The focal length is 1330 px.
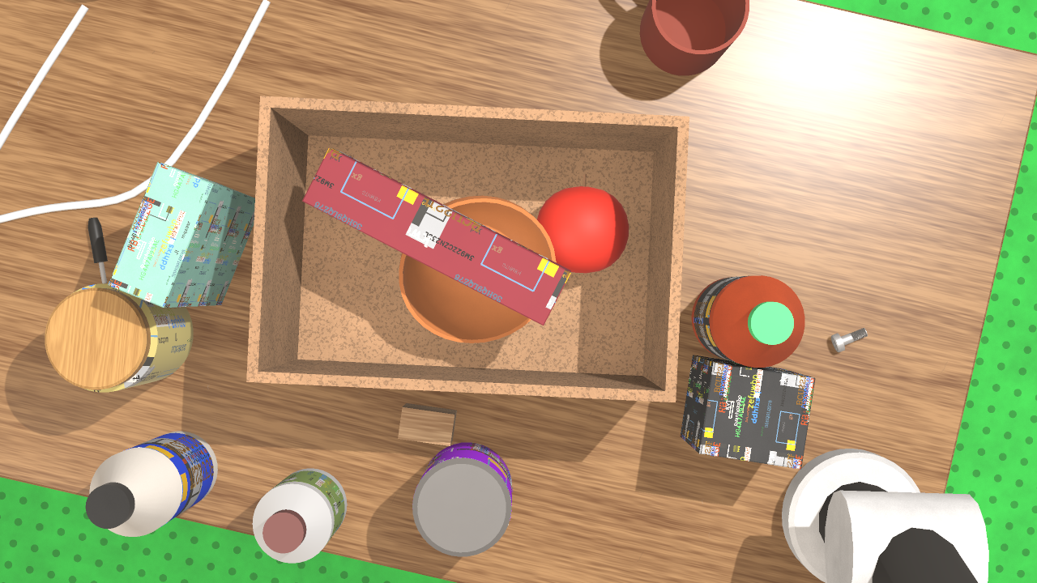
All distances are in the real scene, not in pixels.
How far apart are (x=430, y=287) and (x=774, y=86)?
12.95 inches

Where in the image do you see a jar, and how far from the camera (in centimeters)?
(116, 339), 96.7 centimeters

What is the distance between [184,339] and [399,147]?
23.3 centimetres

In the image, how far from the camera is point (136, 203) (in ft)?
3.61

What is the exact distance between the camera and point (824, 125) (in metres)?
1.10

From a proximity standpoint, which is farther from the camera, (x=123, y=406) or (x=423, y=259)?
(x=123, y=406)

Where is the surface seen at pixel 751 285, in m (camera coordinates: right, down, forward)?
(0.169, -0.004, 0.971)

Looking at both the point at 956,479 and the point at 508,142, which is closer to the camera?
the point at 508,142

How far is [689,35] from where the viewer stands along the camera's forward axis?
1097mm

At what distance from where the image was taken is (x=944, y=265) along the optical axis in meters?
1.10

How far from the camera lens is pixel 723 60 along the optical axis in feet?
3.61

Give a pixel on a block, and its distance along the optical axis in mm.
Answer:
[427, 424], 1062 mm

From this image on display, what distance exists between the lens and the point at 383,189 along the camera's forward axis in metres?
0.96

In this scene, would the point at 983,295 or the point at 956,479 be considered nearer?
the point at 983,295

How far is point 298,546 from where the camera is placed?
99.1 centimetres

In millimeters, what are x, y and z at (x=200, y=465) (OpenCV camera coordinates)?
(-250, 136, 1048)

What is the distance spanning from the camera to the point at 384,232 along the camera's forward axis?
961 millimetres

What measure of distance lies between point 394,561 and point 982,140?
597 millimetres

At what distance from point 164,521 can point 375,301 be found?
0.25 m
